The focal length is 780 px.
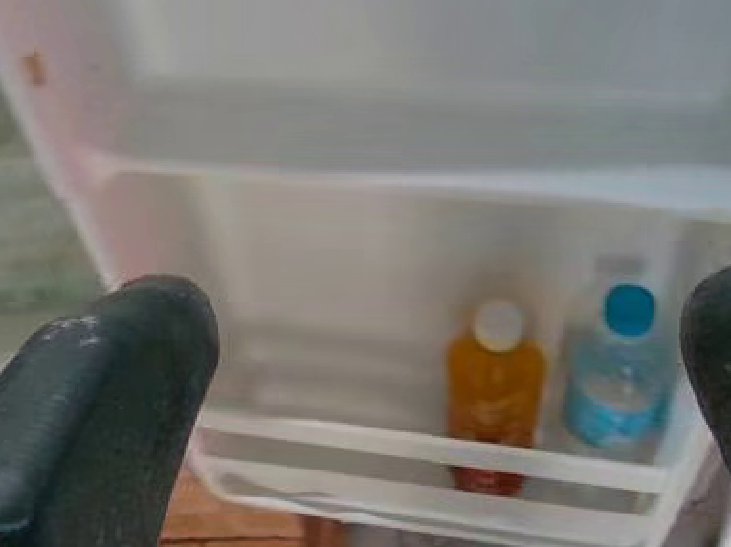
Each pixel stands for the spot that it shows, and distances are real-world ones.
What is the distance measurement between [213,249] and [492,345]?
0.19 metres

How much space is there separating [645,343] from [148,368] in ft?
1.42

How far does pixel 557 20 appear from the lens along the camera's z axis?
346mm

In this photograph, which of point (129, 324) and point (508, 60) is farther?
point (508, 60)

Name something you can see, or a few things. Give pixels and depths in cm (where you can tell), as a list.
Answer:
- blue-capped water bottle (620, 377)
- orange bottle (492, 398): 50.6 cm

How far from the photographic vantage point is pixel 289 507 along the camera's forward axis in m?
0.60

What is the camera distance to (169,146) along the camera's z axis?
0.39 m

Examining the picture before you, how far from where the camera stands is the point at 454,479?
1.820ft

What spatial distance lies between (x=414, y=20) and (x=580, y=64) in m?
0.08

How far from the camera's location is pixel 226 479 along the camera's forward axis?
0.60 metres

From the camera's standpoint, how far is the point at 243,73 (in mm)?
397

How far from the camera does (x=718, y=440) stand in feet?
0.30

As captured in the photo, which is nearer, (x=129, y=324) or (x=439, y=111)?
(x=129, y=324)

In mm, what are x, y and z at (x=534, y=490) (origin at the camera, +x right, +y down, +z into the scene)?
(120, 154, 548)

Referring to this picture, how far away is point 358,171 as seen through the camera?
365 millimetres

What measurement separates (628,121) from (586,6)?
0.190 ft

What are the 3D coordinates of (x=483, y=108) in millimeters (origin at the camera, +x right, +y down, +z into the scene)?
(57, -81, 379)

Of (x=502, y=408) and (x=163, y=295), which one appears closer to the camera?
(x=163, y=295)
